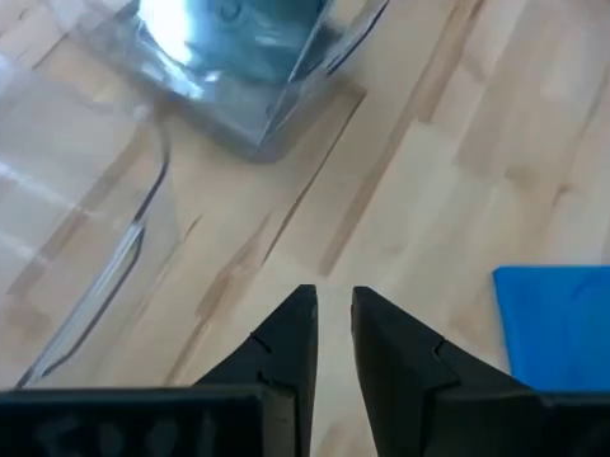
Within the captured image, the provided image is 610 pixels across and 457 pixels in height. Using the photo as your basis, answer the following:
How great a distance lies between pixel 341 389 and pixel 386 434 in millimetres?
207

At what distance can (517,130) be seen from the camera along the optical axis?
14.69 inches

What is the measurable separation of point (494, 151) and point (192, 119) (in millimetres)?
258

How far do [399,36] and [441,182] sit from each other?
0.155 metres

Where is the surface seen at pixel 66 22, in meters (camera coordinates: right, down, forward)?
(-0.200, -0.173, 0.341)

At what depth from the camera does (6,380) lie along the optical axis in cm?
24.5

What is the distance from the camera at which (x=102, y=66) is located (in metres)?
0.331

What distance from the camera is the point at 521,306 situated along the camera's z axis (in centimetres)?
30.5

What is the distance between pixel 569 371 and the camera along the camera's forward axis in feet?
0.958

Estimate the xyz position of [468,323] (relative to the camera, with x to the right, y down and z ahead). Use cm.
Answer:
(12.0, 7.0, 30.2)

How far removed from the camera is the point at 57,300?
26.6 centimetres

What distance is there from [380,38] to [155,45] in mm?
203

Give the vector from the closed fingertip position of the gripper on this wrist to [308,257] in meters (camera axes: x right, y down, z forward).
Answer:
(-0.006, 0.001, 0.192)

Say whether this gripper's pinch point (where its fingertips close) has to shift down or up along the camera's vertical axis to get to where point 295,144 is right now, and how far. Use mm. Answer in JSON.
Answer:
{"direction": "up", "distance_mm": 88}

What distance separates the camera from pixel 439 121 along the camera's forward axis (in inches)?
14.28

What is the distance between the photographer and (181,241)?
0.957ft

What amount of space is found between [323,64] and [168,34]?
0.136 m

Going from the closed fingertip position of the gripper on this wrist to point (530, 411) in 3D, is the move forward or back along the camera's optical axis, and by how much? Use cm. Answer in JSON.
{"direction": "back", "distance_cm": 7.2}

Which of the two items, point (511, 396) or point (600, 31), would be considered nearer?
point (511, 396)

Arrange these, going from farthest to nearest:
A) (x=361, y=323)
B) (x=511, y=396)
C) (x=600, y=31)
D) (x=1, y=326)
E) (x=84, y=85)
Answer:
(x=600, y=31)
(x=84, y=85)
(x=1, y=326)
(x=361, y=323)
(x=511, y=396)

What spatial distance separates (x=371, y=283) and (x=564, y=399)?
0.269 metres

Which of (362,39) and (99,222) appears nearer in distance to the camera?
(99,222)

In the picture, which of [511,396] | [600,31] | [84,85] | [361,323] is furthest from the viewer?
[600,31]

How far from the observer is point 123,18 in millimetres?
351

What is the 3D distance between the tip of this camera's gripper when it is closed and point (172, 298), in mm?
196

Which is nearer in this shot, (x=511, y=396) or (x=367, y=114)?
(x=511, y=396)

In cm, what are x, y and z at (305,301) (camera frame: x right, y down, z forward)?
(0.0, 1.7, 9.4)
